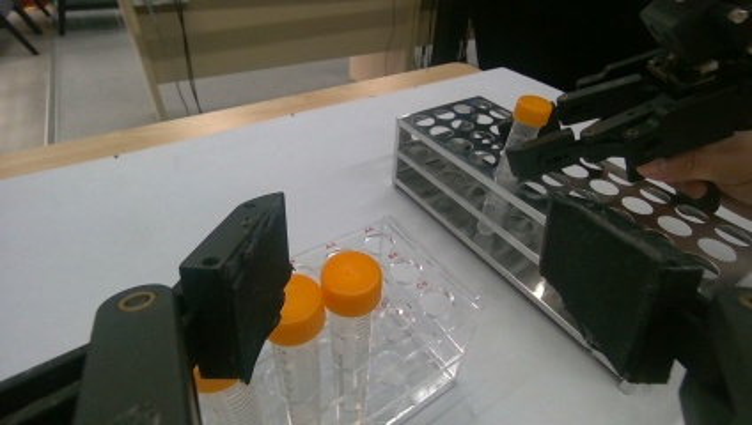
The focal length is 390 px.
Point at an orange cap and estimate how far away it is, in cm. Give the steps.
Position in the image: (352, 271)
Edges: (351, 252), (351, 316)
Span in the image = 316 - 252 = 64 px
Real span ≈ 2.2 cm
Distance = focal length * real span / span in the image = 390 * 2.2 / 64 = 13.4 cm
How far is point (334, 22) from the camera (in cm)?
157.6
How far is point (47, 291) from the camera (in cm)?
26.3
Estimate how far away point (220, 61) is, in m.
1.463
